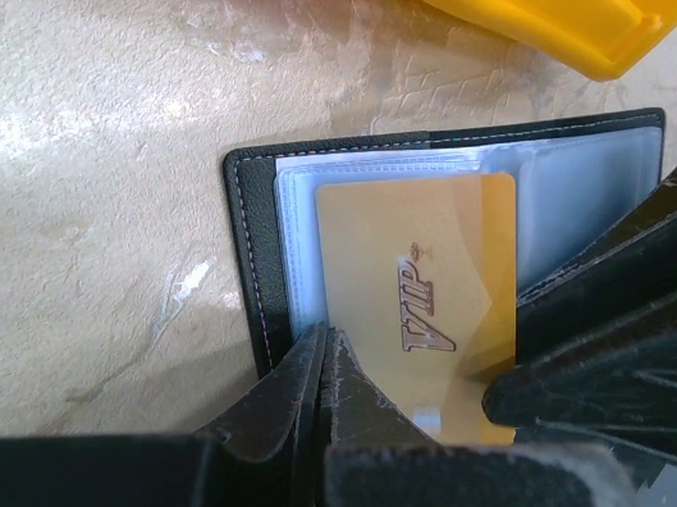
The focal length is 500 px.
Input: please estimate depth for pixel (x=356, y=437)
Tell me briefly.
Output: 7 centimetres from the camera.
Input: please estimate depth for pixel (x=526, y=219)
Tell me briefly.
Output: 16 centimetres from the camera.
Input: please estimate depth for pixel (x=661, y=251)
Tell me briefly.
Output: 13 centimetres from the camera.
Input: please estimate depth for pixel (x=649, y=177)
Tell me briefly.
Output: 17 centimetres from the camera.
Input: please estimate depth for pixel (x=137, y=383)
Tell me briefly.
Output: 12 centimetres from the camera.
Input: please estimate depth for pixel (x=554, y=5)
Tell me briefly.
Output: 16 centimetres from the camera.
